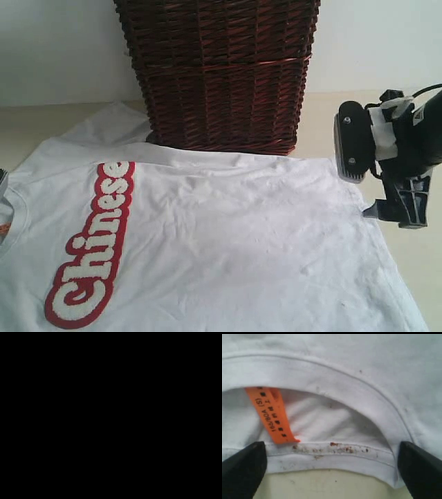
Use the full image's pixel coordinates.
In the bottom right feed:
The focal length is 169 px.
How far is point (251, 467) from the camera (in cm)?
10.0
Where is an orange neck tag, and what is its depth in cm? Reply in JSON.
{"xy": [272, 414], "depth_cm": 10.4}
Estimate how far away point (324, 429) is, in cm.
11.3
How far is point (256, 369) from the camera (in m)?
0.10
